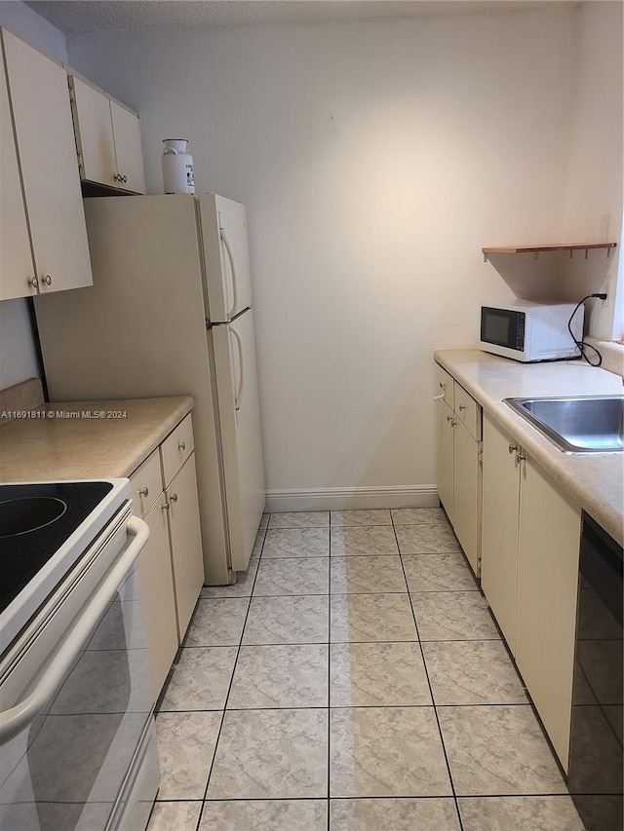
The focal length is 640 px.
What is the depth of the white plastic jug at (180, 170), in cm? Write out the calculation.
Edges: (175, 138), (179, 194)
Physical size ≈ 23.3 cm
Size in the image = √((179 − 175)² + (194 − 138)²) = 56 px
Distance from the camera = focal length × physical size / size in the image = 640 × 23.3 / 56 = 266.3 cm
